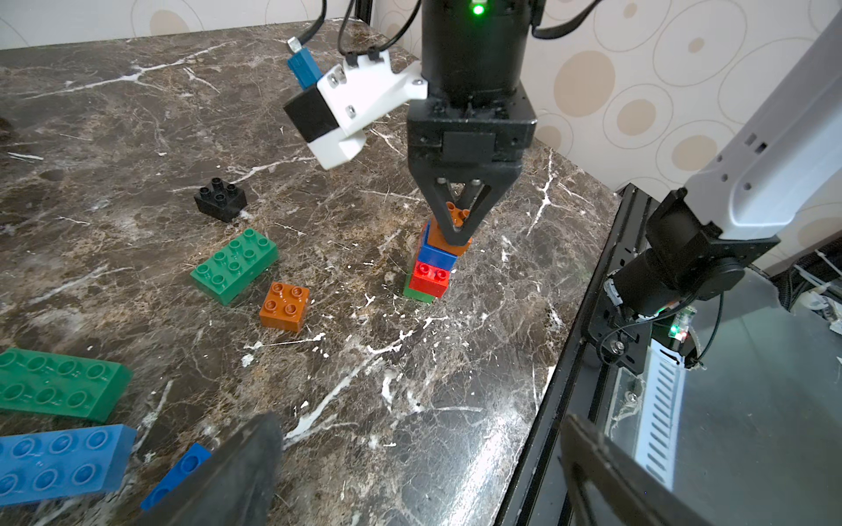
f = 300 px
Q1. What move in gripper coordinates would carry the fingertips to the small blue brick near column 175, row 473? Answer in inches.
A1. Left 5 in; down 3 in; forward 1 in.

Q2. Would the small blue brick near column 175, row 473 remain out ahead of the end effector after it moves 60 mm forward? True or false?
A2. False.

